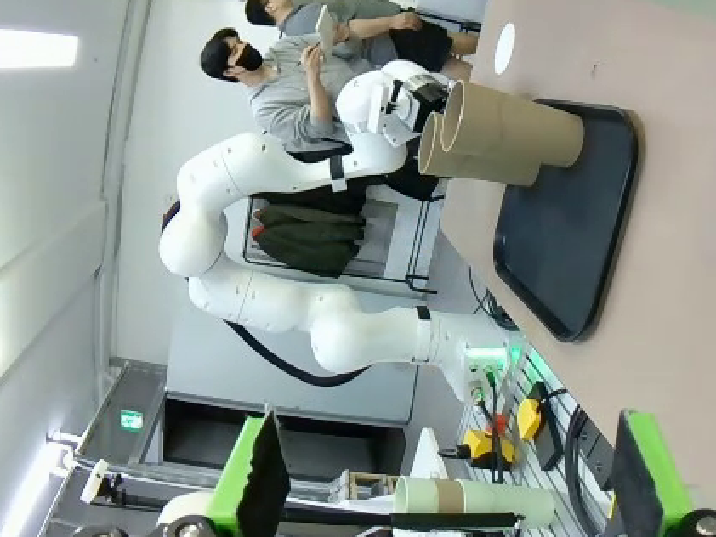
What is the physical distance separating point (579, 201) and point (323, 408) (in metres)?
4.498

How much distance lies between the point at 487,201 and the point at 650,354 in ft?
1.830

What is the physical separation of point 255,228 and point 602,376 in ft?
13.329

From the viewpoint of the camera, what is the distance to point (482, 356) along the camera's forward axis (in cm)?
115.9

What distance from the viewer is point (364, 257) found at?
4.916m

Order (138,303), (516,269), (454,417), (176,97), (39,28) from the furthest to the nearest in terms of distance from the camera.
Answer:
(138,303)
(176,97)
(454,417)
(39,28)
(516,269)

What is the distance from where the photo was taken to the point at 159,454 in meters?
5.133

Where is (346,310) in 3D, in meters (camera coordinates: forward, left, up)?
(1.138, 0.023, -0.077)

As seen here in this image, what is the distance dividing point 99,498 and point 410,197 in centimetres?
391.9

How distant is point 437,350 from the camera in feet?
3.829

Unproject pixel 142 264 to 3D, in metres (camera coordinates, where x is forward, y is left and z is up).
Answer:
(4.694, 1.713, 0.028)

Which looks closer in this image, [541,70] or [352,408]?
[541,70]

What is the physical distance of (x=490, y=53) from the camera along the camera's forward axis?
3.693 ft

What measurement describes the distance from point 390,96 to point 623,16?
15.65 inches

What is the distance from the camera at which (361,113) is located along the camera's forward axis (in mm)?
984

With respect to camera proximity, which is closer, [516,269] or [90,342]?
[516,269]

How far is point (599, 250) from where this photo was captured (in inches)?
24.25

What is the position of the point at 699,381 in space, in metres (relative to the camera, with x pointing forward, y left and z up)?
(0.428, -0.266, -0.091)

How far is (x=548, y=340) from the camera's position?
28.03 inches

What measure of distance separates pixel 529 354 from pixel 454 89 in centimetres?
58.0

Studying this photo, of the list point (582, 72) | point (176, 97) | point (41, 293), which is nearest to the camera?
point (582, 72)

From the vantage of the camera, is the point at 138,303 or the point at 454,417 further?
the point at 138,303

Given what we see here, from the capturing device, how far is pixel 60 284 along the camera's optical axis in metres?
3.574
